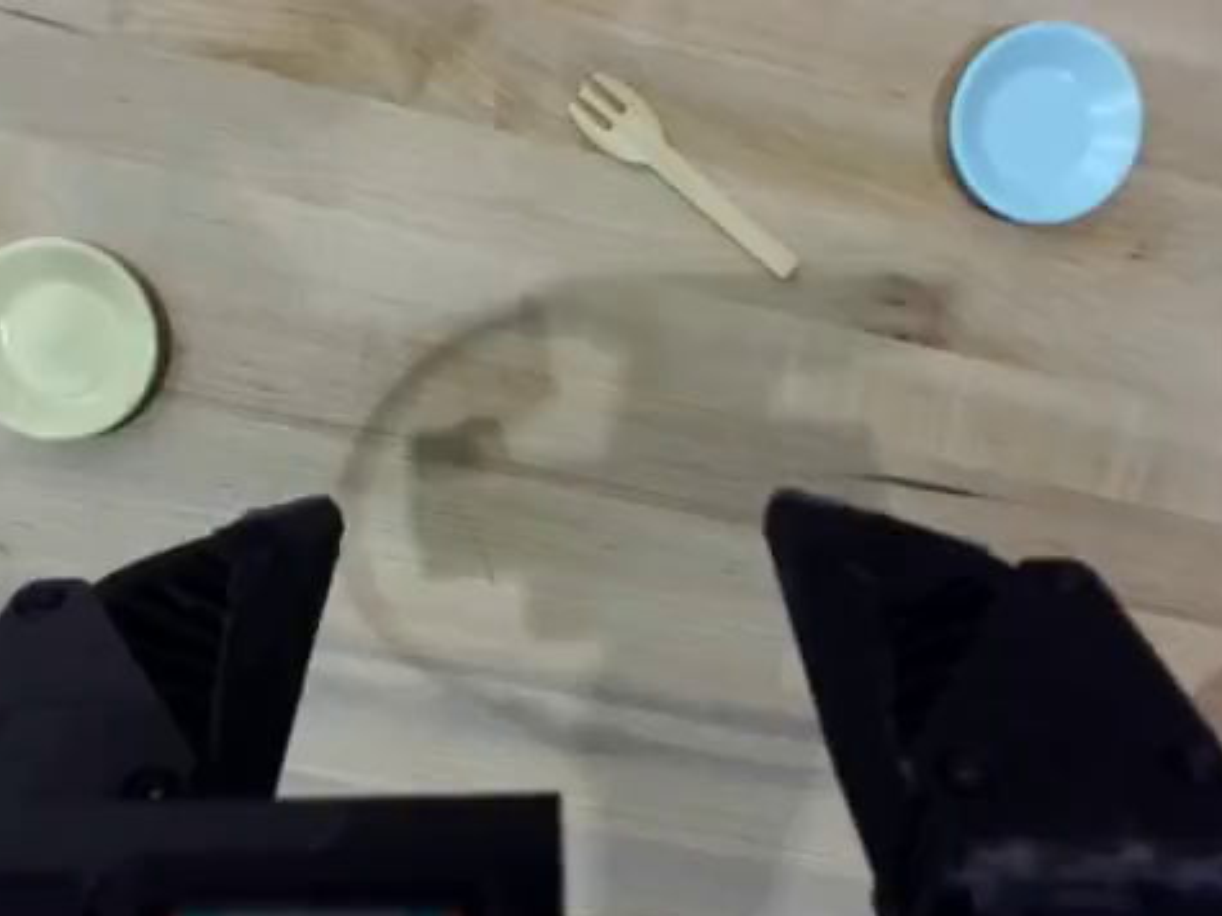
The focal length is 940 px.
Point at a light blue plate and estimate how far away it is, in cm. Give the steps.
Position in the image: (1045, 101)
Opposite edges: (950, 123), (1140, 123)
Span in pixels = 1140 - 950 = 190 px
Real span ≈ 8.0 cm
Distance from the camera = focal length · real span / span in pixels = 940 · 8.0 / 190 = 39.6 cm
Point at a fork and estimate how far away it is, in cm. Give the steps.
Position in the image: (613, 114)
Opposite edges: (582, 86), (750, 253)
Span in pixels = √((750 - 582)² + (253 - 86)²) = 237 px
Real span ≈ 9.6 cm
Distance from the camera = focal length · real span / span in pixels = 940 · 9.6 / 237 = 38.1 cm
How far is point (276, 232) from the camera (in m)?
0.382
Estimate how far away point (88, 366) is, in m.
0.379
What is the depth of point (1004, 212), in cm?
38.6
